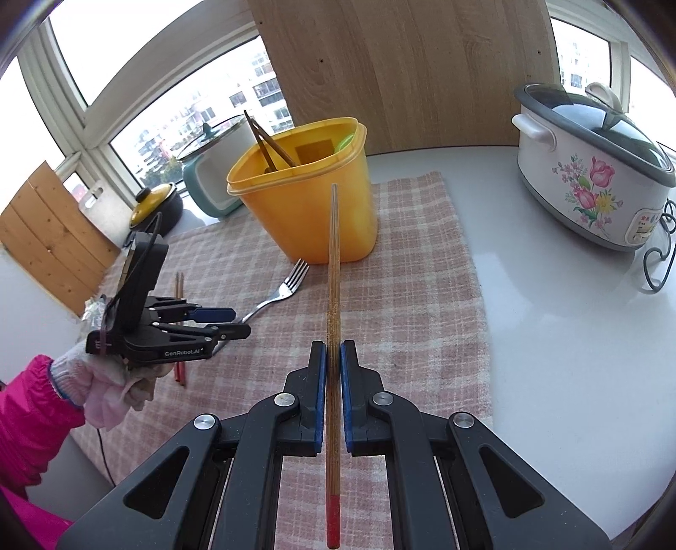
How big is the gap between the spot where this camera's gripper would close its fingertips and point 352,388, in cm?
4.3

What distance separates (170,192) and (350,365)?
0.633 meters

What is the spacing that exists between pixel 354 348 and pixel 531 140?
0.325 m

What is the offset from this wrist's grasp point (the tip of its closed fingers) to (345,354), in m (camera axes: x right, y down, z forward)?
(0.004, -0.005, -0.019)

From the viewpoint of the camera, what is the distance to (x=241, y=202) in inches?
18.88

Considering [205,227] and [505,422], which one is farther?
[205,227]

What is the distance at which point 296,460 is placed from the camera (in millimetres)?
195

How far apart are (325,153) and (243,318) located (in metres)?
0.228

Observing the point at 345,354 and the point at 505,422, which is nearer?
the point at 345,354

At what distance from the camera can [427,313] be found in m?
0.242

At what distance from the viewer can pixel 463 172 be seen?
0.355 metres

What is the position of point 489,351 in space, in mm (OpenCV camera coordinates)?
(142, 64, 200)

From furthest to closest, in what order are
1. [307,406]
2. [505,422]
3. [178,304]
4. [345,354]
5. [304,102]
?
[304,102]
[178,304]
[505,422]
[345,354]
[307,406]

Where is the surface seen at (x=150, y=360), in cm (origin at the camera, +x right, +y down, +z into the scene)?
(-15.3, 6.6, 17.1)

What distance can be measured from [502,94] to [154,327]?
2.002ft

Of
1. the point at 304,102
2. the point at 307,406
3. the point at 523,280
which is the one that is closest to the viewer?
the point at 307,406

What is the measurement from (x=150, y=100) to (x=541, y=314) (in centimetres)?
89.4

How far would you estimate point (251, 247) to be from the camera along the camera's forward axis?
1.277ft

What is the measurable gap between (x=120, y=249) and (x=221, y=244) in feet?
1.806

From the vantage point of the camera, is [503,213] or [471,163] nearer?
[503,213]

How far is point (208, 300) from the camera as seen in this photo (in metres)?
0.353

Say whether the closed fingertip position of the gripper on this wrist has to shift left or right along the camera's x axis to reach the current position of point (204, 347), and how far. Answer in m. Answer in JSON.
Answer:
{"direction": "left", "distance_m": 0.115}

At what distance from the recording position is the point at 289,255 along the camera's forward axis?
0.324 meters

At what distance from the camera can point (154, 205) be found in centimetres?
49.5

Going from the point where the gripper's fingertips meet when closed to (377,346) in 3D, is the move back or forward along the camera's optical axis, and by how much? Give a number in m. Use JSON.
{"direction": "forward", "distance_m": 0.109}

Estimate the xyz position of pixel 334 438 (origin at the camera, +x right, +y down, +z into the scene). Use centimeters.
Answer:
(0.1, 7.7, 11.0)

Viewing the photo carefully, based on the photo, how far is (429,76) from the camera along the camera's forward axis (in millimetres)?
320
